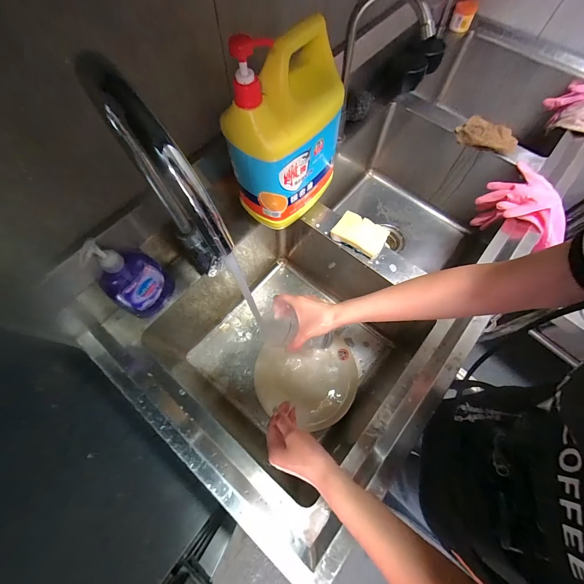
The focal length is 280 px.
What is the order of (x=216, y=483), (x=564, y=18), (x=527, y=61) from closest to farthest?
(x=216, y=483) → (x=564, y=18) → (x=527, y=61)

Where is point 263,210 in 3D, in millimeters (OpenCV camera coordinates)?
(-55, -158, 543)

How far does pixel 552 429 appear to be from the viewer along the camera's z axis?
12.48 inches

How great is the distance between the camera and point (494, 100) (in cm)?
101.8

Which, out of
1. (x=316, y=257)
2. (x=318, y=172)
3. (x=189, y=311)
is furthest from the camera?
(x=316, y=257)

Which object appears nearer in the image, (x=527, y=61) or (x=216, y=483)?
(x=216, y=483)

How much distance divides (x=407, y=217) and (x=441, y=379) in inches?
24.35

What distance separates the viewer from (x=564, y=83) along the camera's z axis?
2.979ft

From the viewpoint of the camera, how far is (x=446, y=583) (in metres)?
0.27

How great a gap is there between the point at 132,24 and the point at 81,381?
0.51 meters

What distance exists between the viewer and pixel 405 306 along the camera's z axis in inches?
16.80

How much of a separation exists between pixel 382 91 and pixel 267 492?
3.281 ft

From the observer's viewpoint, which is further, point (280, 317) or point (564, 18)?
point (564, 18)

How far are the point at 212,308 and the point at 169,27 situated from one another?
52.5 centimetres

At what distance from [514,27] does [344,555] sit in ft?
4.98

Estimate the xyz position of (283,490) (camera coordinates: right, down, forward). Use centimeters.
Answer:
(-1.3, 31.1, 44.1)

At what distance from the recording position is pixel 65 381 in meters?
0.44

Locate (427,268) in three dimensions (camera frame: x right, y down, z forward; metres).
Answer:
(0.440, -0.077, 0.909)

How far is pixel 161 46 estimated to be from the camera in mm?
372

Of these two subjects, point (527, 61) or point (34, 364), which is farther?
point (527, 61)

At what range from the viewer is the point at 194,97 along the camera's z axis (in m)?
0.44

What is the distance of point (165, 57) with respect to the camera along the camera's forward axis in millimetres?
383

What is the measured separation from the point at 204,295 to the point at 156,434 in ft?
0.97
